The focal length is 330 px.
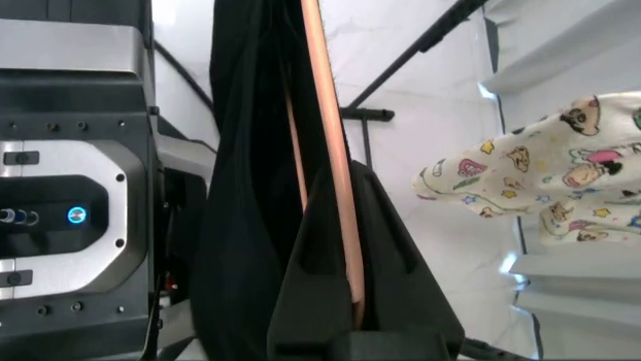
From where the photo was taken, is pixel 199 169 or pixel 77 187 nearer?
pixel 77 187

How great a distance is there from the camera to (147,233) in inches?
12.92

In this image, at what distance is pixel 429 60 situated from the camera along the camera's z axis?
1434 mm

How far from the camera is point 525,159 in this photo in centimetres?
49.1

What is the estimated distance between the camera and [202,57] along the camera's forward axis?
1.093 meters

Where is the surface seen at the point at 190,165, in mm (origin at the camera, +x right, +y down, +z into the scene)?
(-311, -36, 788)

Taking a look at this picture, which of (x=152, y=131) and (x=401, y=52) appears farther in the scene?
(x=401, y=52)

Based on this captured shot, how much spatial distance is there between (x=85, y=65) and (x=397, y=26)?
1.335 m

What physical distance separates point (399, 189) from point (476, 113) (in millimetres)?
543

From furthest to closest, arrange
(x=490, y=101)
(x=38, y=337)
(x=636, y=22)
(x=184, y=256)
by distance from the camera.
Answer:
(x=490, y=101), (x=636, y=22), (x=184, y=256), (x=38, y=337)

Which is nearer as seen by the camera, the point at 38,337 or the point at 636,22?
the point at 38,337

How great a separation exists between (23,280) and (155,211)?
119 millimetres

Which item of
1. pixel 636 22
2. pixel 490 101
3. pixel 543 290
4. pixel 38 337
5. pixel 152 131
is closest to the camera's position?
pixel 38 337

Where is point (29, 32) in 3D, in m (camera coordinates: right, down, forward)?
(-0.278, -0.141, 0.308)

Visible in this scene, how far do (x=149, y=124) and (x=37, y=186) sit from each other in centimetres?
11.6

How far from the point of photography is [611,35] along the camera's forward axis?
1.077 meters

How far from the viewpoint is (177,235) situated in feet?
2.476

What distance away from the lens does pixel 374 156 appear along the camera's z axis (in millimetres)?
1251

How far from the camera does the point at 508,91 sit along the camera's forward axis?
1.438m

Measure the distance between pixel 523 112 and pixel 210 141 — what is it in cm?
125.8

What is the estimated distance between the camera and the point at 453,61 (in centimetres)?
147.9

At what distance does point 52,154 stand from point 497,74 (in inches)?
61.53

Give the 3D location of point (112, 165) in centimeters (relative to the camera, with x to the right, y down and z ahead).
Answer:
(-20.1, -1.5, 31.7)
